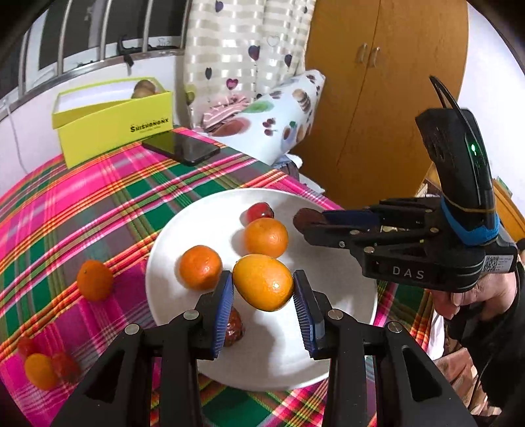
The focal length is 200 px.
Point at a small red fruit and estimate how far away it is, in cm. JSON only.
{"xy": [260, 212], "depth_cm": 20.2}
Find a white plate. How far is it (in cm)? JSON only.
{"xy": [184, 230], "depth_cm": 17.8}
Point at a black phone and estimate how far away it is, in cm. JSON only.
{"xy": [180, 147], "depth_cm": 31.8}
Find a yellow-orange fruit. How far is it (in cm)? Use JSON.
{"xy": [263, 281], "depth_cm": 10.6}
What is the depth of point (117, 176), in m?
0.253
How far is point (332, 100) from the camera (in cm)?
73.8
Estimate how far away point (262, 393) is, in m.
0.105
